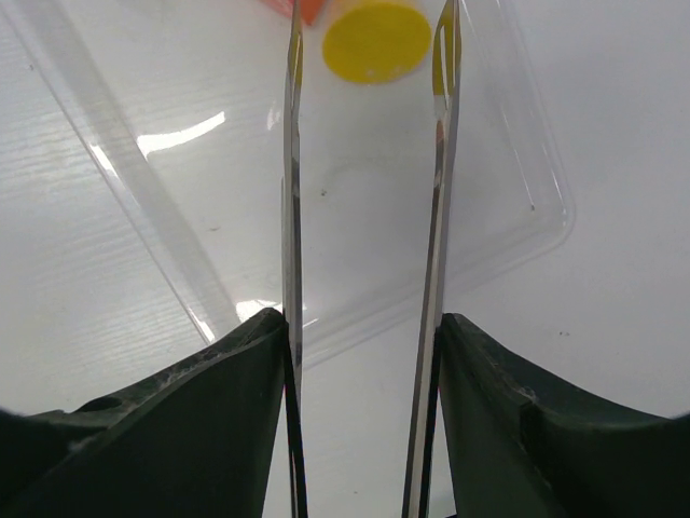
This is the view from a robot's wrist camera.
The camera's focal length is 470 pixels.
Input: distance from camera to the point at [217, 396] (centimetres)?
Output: Its depth is about 8.2 centimetres.
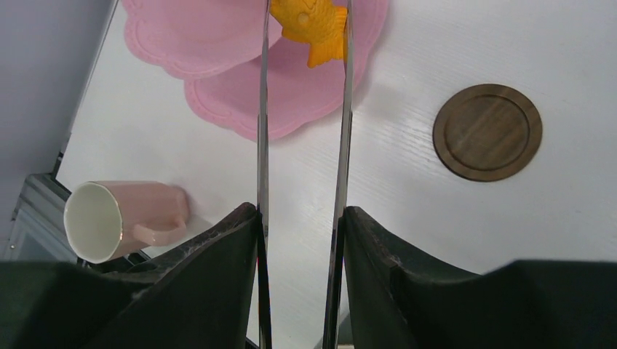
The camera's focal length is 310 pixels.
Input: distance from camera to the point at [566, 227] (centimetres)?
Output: Its depth is about 27.0 centimetres.
